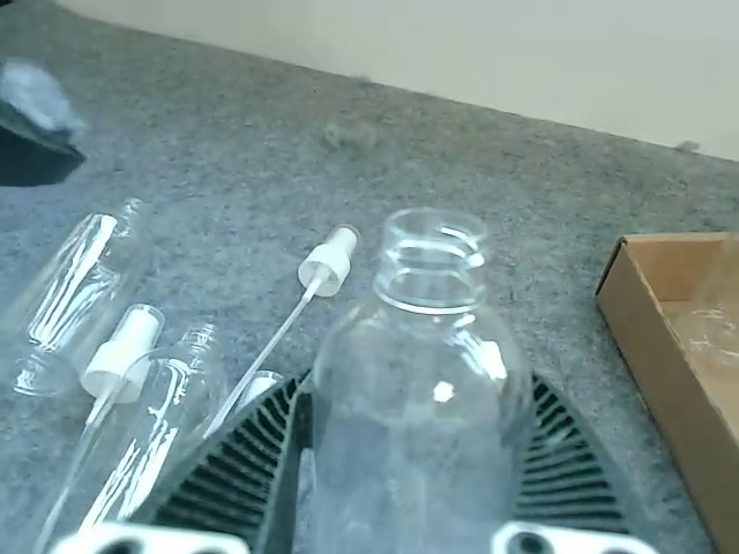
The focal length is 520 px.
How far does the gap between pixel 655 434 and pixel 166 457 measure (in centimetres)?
19.6

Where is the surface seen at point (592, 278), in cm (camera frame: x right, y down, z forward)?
(11.5, 0.1, 28.5)

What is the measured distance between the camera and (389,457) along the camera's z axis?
103 millimetres

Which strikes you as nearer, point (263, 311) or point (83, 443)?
point (83, 443)

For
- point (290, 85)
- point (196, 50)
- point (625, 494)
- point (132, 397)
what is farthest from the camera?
point (196, 50)

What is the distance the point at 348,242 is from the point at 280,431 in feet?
0.607

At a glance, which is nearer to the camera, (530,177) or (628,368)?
(628,368)

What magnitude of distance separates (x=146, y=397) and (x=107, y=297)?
0.066m

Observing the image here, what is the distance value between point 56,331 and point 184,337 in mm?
54

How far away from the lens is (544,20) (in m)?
0.376

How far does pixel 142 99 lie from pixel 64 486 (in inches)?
12.98

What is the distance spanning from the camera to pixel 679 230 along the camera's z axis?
0.317 m

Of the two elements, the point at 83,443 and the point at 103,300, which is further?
the point at 103,300

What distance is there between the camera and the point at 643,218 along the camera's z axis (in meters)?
0.326

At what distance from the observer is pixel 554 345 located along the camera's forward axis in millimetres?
250

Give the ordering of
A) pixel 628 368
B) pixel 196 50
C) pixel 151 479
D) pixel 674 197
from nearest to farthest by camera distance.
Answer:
pixel 151 479
pixel 628 368
pixel 674 197
pixel 196 50

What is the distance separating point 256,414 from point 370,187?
25.5cm

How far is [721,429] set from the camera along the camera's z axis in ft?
0.587

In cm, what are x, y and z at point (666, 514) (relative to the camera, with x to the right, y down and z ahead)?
(10.5, 8.7, 19.2)

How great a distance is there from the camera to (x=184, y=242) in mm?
296

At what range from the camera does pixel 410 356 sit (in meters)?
0.102

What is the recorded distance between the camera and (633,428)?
0.218 m

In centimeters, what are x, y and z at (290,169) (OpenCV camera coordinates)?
(-6.3, -7.4, 35.5)
